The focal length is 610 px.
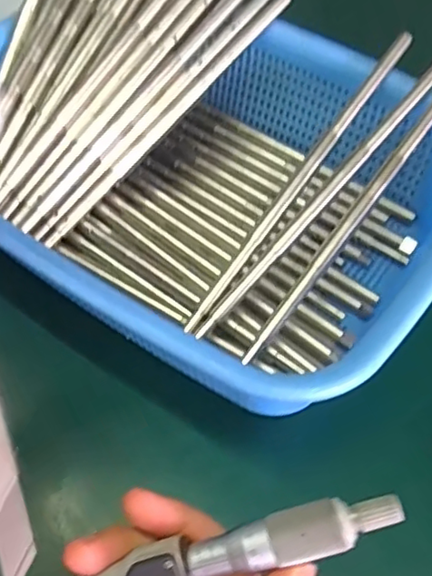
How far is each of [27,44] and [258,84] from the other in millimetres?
142

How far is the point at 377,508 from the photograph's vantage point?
0.205m

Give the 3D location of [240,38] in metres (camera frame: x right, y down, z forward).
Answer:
(0.014, -0.144, 0.367)

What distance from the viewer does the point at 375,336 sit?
263 mm

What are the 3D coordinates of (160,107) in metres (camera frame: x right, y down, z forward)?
(-0.032, -0.104, 0.361)

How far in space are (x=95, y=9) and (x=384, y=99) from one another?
17.6 cm

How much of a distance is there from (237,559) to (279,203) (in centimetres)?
18.1

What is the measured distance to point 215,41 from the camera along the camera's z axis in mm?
369

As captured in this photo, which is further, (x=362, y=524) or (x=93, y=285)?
(x=93, y=285)

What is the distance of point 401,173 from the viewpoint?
14.65 inches

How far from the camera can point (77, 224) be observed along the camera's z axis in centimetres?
35.0

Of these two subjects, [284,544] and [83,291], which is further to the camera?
[83,291]

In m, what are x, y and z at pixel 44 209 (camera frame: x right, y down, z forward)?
(-0.097, -0.044, 0.346)

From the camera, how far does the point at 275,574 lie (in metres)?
0.206

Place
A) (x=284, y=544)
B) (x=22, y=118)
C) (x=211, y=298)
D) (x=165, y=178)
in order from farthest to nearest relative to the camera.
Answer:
(x=165, y=178) > (x=22, y=118) > (x=211, y=298) > (x=284, y=544)

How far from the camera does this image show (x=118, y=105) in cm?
35.9

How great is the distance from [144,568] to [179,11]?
0.308 meters

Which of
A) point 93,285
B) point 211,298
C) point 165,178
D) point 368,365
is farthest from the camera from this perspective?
point 165,178

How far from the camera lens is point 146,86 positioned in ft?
1.184

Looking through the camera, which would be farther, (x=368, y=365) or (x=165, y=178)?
(x=165, y=178)

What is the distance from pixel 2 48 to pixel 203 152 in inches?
5.35

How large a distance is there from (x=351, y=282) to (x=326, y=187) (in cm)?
6.2

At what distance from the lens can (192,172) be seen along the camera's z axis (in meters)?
0.396
